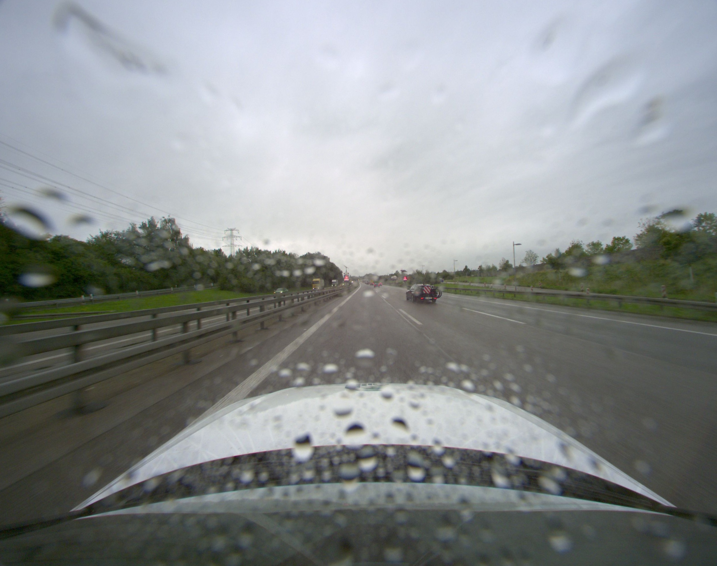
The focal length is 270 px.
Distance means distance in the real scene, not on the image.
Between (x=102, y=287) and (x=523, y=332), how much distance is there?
5994 centimetres

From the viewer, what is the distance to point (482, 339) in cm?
709

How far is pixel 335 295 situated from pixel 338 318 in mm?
19617

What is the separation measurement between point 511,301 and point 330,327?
57.6 ft

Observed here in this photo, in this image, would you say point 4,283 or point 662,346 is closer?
point 662,346

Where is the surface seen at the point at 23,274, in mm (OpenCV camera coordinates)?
(-40823, -819, 32187)

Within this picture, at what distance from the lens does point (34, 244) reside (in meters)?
36.4

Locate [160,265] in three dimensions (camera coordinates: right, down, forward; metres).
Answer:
(-46.08, -3.58, 60.92)

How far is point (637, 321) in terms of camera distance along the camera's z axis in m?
10.0

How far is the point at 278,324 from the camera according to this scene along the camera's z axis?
34.2 ft

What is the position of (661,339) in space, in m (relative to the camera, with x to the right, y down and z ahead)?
(7.59, 1.46, 6.83)

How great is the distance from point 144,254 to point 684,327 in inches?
2947

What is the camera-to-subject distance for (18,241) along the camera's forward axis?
36.2 m

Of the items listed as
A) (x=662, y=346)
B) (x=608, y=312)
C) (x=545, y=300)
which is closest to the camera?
(x=662, y=346)

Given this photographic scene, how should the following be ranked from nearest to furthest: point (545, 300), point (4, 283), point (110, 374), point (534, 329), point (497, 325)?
1. point (110, 374)
2. point (534, 329)
3. point (497, 325)
4. point (545, 300)
5. point (4, 283)

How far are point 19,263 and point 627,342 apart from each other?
180ft

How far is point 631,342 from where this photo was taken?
259 inches

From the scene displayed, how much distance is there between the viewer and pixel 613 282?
3234 cm

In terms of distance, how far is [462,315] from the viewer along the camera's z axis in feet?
41.2

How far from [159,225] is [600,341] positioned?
289 feet

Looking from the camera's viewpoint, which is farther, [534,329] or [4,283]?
[4,283]

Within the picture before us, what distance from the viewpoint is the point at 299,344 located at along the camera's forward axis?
22.5 ft

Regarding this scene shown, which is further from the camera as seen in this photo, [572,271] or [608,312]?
[572,271]
